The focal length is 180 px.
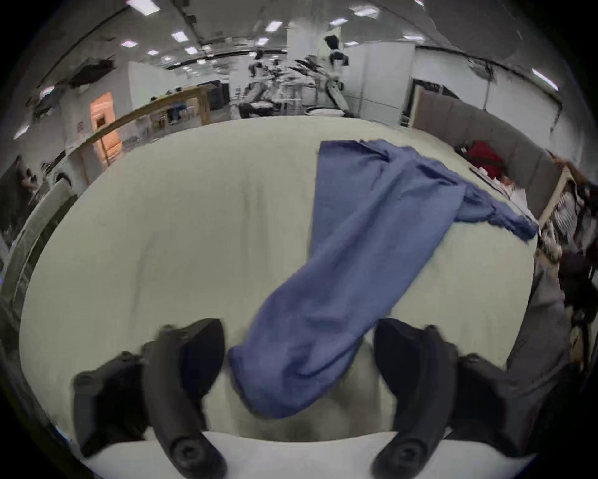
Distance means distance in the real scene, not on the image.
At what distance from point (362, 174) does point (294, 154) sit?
142mm

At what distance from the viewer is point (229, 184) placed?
24.1cm

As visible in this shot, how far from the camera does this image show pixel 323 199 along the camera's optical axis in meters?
0.21

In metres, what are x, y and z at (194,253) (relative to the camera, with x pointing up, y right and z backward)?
(-0.013, -0.102, -0.152)

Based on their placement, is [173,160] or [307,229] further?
[173,160]

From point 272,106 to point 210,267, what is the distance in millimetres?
3834

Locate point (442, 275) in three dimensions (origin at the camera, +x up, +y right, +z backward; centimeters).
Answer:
(-3.5, 14.0, -13.5)

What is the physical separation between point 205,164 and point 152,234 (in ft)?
0.65

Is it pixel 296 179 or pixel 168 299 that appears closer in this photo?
pixel 168 299

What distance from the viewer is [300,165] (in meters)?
0.29

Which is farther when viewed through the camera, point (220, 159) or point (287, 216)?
point (220, 159)

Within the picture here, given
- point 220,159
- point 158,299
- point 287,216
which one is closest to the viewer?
point 158,299

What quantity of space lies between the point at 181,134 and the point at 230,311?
91.4 cm

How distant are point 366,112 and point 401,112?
0.82 m

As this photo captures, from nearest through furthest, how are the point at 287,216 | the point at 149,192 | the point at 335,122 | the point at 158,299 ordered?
the point at 158,299 < the point at 287,216 < the point at 149,192 < the point at 335,122

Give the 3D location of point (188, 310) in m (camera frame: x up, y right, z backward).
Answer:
(-0.055, -0.086, -0.114)

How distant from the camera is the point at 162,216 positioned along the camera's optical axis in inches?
7.57

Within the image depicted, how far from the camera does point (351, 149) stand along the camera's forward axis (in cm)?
33.8

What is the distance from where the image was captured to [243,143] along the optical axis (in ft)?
1.28

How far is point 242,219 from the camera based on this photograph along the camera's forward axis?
185 mm

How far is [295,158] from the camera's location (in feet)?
1.01

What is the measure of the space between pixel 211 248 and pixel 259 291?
6.8 cm

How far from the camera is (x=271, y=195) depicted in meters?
0.22
